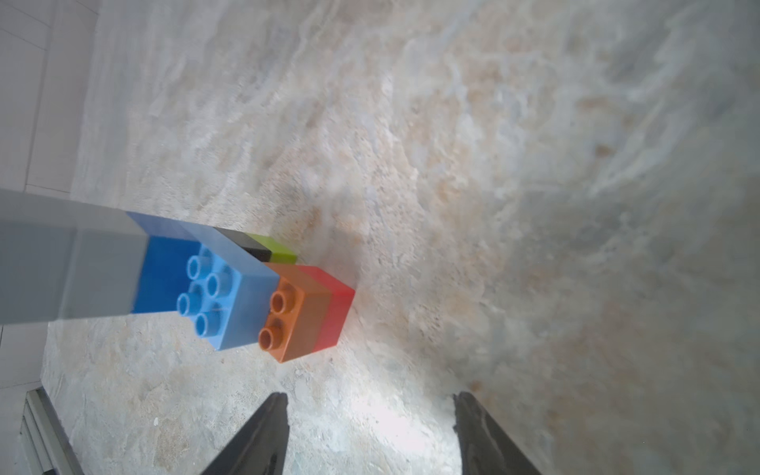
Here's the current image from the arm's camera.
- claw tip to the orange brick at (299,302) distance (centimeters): 5
